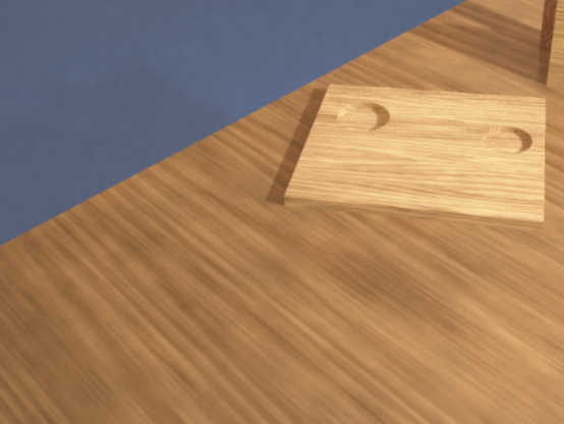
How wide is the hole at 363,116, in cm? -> Approx. 4.5 cm.
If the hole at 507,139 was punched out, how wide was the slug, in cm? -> Approx. 3.9 cm.
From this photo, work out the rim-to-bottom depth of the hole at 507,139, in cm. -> Approx. 0.6 cm.
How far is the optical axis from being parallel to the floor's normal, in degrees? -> Approx. 50°.
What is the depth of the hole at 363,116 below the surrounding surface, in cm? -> Approx. 0.7 cm.
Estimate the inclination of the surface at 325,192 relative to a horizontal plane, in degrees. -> Approx. 0°.
